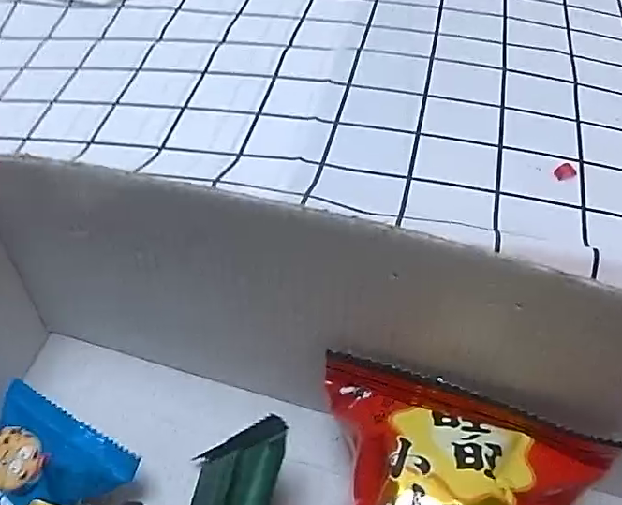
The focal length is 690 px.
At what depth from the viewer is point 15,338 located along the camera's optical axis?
28.6 cm

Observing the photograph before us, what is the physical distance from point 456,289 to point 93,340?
0.578 ft

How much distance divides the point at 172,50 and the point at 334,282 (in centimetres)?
31.0

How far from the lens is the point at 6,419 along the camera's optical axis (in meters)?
0.258

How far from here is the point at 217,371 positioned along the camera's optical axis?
28.5cm

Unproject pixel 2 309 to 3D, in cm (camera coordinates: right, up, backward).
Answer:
(-12.9, -2.1, -27.3)

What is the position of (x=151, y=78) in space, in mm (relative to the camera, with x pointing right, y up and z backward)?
(-105, 118, -450)

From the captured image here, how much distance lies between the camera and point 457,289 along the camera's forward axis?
0.205m

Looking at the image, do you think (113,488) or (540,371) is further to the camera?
(113,488)

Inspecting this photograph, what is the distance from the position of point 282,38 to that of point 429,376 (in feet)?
1.012

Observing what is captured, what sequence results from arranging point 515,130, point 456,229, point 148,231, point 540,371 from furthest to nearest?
point 515,130, point 456,229, point 148,231, point 540,371

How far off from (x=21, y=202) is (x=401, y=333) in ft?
0.477

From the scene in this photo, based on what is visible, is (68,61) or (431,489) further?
(68,61)

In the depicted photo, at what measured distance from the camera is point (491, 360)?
8.62 inches

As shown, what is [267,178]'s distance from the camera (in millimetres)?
380

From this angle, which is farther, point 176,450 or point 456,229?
point 456,229

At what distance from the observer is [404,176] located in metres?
0.376

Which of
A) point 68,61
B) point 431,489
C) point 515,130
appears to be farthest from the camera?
point 68,61

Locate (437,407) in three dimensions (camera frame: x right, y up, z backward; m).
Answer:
(0.042, -0.050, -0.224)

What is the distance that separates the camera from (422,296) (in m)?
0.212

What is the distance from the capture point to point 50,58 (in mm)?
480

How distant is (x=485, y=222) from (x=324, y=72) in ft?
0.516

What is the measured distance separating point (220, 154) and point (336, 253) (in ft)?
0.657
